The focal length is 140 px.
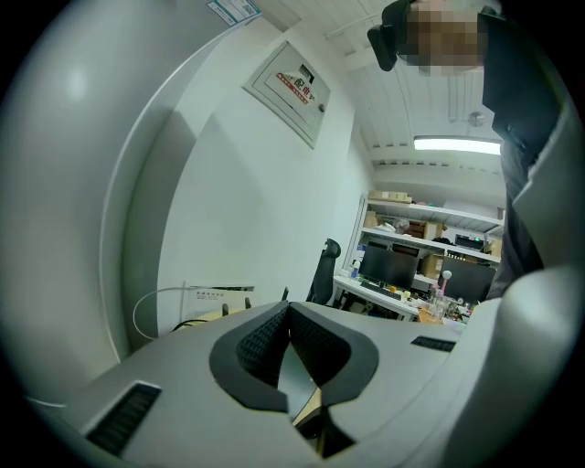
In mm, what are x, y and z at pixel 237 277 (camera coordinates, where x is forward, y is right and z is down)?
(555, -230, 200)

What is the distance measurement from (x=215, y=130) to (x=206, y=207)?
0.907ft

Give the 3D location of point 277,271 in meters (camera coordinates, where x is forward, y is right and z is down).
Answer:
(0.712, -0.071, 0.218)

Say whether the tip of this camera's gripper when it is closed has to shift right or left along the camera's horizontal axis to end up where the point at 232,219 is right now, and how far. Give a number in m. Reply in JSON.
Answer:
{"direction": "left", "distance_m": 0.229}

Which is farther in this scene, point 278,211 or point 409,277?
point 409,277

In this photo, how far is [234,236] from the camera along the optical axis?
516mm

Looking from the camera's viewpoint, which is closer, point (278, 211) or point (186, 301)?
point (186, 301)

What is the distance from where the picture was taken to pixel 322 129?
0.74 metres

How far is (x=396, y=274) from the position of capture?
1275 millimetres

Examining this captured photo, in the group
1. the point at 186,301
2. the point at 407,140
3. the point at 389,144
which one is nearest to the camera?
the point at 186,301

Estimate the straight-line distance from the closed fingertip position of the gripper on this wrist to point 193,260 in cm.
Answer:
47.2

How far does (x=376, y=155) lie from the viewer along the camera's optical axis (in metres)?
2.04

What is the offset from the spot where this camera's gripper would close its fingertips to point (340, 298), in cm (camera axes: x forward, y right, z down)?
(146.5, 61.7, 79.7)

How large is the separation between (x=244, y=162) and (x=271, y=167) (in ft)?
0.43

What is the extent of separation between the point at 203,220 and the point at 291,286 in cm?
62.3

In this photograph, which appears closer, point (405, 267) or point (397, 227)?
point (405, 267)

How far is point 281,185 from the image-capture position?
0.63 meters

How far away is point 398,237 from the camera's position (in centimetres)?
155.5

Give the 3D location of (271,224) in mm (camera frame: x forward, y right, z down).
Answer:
(631, -87, -31)

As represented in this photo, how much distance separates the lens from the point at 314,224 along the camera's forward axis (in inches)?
33.81

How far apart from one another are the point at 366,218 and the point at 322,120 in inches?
61.36

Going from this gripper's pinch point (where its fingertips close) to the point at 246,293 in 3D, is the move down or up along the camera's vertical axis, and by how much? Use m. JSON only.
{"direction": "down", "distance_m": 0.224}

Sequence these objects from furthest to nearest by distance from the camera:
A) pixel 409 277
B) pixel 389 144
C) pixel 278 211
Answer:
pixel 389 144 > pixel 409 277 > pixel 278 211

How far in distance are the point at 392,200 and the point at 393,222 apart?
0.61 metres

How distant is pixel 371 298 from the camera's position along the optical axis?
1.12 m

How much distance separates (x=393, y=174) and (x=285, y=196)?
2.63 metres

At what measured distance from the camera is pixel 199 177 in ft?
1.28
